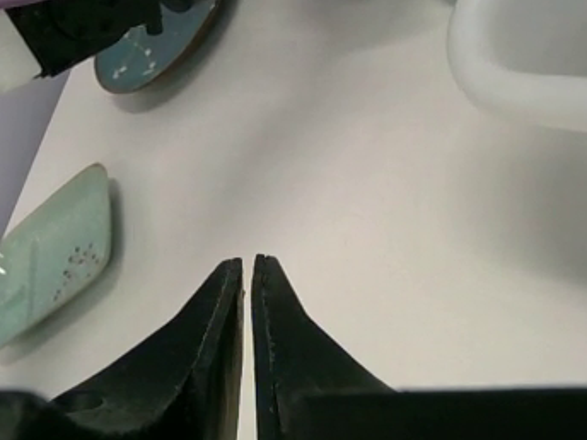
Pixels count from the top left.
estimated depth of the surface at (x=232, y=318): 11 cm
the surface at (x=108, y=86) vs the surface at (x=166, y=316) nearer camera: the surface at (x=166, y=316)
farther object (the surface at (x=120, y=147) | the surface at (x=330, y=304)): the surface at (x=120, y=147)
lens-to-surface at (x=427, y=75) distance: 45 cm
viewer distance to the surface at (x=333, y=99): 50 cm
